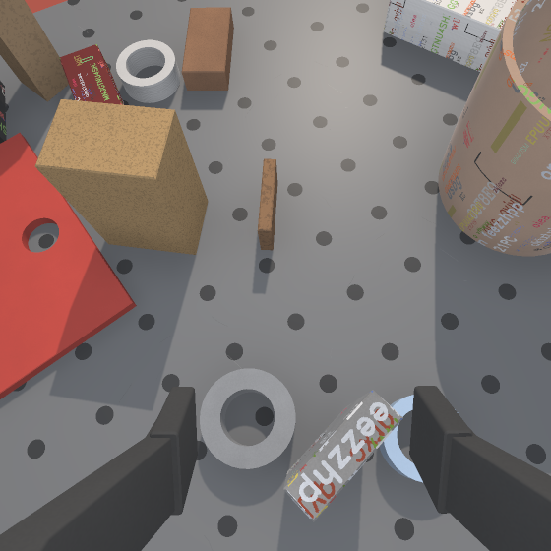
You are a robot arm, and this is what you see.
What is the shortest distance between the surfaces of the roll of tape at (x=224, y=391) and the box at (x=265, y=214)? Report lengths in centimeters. 9
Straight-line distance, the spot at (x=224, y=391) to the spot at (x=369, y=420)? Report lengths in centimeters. 11
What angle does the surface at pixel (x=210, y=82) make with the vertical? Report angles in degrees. 0
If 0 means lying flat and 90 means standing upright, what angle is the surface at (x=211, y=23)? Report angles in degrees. 0
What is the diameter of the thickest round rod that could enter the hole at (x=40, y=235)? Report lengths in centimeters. 3
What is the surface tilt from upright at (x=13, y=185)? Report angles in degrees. 90
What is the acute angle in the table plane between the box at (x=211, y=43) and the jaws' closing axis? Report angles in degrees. 88
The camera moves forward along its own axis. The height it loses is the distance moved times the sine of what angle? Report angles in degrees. 70
